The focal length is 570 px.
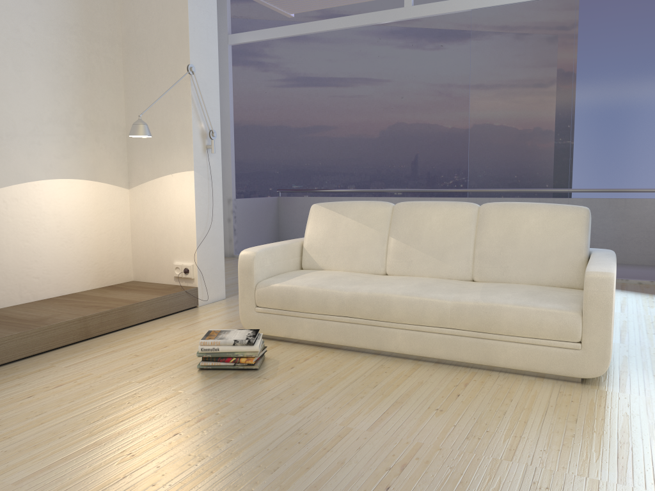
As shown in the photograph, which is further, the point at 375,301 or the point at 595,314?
the point at 375,301

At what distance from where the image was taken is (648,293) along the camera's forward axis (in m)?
4.95

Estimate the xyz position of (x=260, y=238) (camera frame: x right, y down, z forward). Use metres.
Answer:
(-0.96, -0.10, 8.07)

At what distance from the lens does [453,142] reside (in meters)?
11.7

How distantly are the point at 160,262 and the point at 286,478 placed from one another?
312 centimetres

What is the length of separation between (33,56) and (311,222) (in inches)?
88.9

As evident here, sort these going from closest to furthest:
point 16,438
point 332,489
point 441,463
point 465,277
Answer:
point 332,489 → point 441,463 → point 16,438 → point 465,277

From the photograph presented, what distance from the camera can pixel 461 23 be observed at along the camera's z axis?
11.9m

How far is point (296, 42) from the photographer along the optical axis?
10.7 m

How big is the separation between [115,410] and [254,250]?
1413 millimetres

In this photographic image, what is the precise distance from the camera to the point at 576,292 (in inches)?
122

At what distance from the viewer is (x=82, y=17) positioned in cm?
431

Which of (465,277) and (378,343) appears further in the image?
(465,277)

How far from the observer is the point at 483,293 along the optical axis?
10.1 feet

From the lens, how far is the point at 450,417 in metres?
2.40

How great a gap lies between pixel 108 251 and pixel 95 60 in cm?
151

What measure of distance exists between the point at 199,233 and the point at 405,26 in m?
8.72

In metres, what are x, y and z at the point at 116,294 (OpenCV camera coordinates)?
(-1.59, 0.37, 4.28)

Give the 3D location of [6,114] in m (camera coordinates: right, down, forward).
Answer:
(-2.15, -0.88, 3.81)

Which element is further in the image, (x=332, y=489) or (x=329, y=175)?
(x=329, y=175)

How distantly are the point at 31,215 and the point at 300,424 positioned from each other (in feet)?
9.03

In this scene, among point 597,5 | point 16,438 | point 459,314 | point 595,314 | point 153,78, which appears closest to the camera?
point 16,438

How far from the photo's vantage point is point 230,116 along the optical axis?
735 cm
